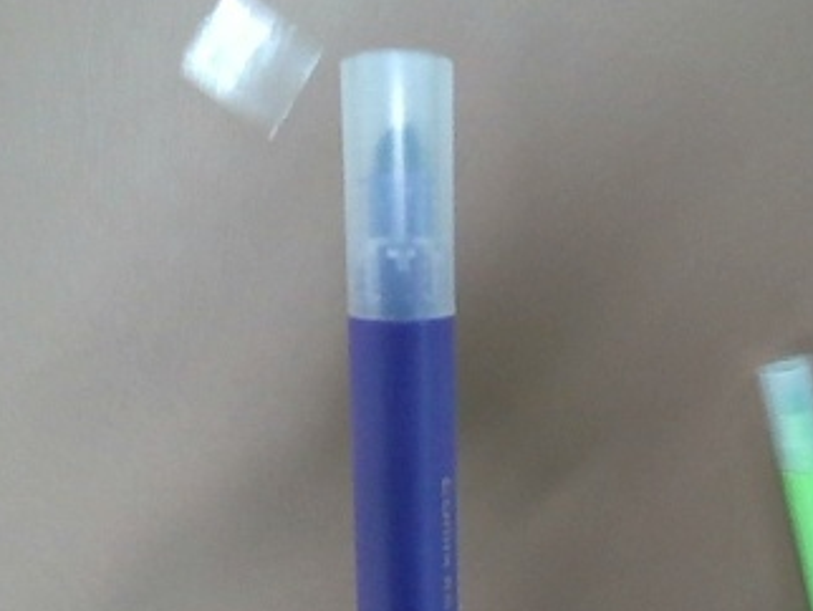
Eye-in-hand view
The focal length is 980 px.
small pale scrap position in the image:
(251, 56)
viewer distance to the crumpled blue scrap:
not in frame
